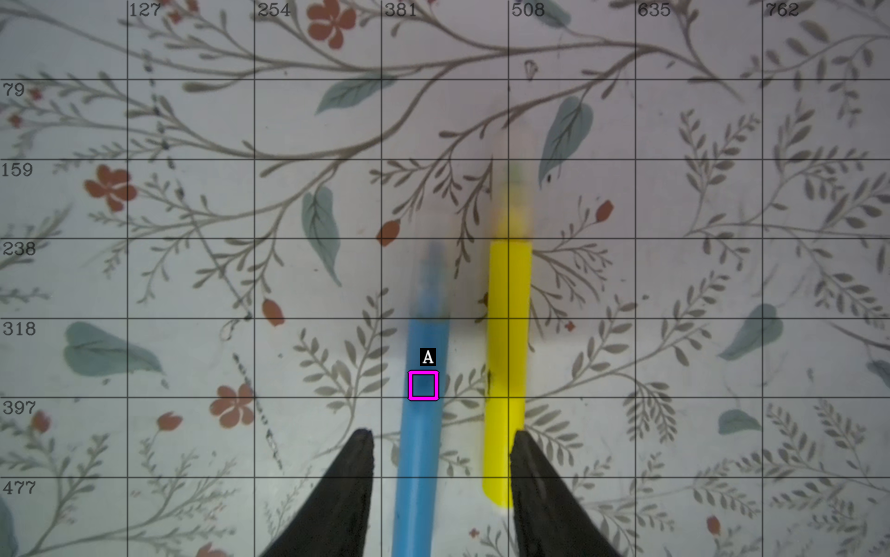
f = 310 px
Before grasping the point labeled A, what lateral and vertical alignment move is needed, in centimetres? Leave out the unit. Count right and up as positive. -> [-0.5, 0.3]
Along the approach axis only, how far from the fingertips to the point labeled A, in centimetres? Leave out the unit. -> 2.1
